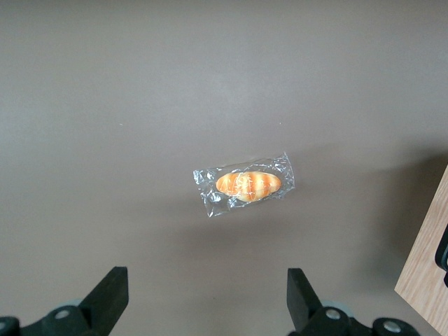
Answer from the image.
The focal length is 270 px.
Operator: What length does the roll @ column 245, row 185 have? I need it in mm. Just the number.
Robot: 130
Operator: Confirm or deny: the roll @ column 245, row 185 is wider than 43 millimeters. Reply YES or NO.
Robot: YES
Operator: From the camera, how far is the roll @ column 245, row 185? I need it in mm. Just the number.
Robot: 539
